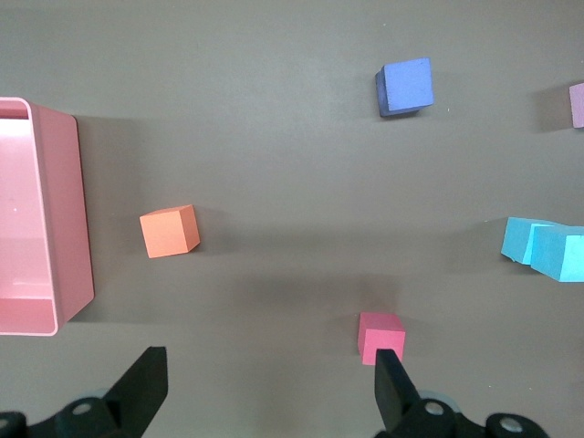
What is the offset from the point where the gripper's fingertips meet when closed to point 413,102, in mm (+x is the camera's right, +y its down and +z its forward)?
(165, -219, 295)

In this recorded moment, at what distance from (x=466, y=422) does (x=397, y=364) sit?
0.101 ft

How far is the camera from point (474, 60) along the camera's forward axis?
0.50 metres

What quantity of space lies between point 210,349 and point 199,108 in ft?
1.29

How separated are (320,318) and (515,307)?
12.42 inches

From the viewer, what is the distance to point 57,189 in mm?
487

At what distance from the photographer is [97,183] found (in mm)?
557

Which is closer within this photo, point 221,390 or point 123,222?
point 123,222

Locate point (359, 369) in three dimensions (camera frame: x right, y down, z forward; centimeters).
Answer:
(10.9, 24.8, 59.8)

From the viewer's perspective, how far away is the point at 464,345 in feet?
1.91

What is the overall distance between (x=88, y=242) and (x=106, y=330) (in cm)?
15.7

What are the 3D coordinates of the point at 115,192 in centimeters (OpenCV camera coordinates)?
(-28.5, -4.7, 55.9)

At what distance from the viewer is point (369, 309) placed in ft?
1.90

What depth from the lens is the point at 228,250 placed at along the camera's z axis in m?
0.57

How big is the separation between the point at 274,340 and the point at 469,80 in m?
0.50

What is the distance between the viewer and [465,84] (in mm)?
510

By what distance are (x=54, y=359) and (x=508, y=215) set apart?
798 millimetres

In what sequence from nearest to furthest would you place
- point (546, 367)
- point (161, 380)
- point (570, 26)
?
1. point (161, 380)
2. point (570, 26)
3. point (546, 367)

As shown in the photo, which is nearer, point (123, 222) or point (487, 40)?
point (487, 40)

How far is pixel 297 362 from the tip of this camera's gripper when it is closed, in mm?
470

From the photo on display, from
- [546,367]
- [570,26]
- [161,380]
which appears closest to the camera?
[161,380]

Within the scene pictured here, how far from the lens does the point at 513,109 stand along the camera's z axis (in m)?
0.51

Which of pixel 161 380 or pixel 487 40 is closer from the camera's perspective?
pixel 161 380

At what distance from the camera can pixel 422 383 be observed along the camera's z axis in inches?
23.56

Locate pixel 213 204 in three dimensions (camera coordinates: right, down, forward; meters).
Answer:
(-0.127, -0.028, 0.556)

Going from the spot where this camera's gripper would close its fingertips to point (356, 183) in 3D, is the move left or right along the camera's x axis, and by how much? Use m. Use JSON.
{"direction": "right", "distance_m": 0.104}

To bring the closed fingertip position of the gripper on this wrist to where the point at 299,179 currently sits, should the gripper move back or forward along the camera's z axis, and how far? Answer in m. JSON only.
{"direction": "forward", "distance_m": 0.379}
